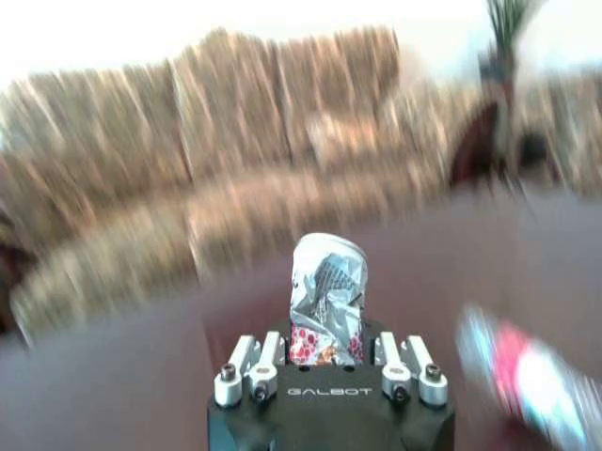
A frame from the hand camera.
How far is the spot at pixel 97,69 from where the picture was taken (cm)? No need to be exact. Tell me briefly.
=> Around 140 cm.
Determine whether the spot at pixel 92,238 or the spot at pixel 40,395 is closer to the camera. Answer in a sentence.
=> That would be the spot at pixel 40,395.
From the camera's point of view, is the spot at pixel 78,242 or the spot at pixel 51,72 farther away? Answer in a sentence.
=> That's the spot at pixel 51,72.
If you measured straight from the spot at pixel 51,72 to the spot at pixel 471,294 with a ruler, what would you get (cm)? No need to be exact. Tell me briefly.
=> About 174 cm apart.
